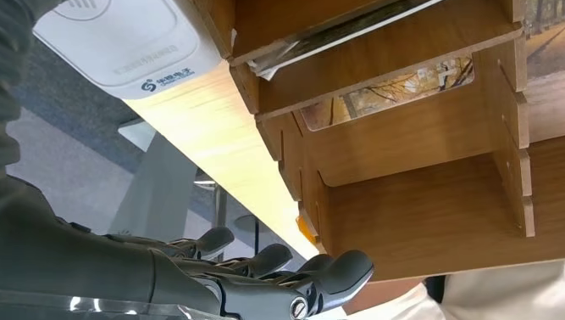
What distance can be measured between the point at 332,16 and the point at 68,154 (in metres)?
1.841

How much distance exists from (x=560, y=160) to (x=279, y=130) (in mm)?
145

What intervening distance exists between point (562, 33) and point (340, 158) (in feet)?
0.383

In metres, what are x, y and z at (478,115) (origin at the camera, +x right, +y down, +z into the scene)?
(0.102, -0.023, 0.198)

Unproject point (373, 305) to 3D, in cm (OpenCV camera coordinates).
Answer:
(14.7, 23.5, 58.3)

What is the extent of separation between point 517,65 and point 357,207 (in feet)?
0.377

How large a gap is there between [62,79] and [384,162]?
1374mm

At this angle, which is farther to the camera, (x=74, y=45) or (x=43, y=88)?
(x=43, y=88)

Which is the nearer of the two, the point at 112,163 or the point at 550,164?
the point at 550,164

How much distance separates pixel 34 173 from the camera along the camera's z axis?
1788 millimetres

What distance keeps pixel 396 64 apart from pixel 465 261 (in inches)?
4.30

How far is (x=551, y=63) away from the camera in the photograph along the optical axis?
178 mm

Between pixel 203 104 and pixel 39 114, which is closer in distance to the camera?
pixel 203 104

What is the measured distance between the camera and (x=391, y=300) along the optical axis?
1.887 ft

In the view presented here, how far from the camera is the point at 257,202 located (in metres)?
0.425

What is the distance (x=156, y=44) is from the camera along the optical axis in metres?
0.200

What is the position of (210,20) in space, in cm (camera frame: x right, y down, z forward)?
(-2.7, -5.2, 13.7)

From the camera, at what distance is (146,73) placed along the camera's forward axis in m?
0.218

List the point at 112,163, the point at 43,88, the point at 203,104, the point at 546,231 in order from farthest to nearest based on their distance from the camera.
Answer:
the point at 112,163, the point at 43,88, the point at 203,104, the point at 546,231

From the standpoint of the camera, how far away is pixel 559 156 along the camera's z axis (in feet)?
0.643

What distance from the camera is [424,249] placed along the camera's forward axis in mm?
195

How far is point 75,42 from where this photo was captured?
7.65 inches

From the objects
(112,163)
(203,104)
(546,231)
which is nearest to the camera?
(546,231)
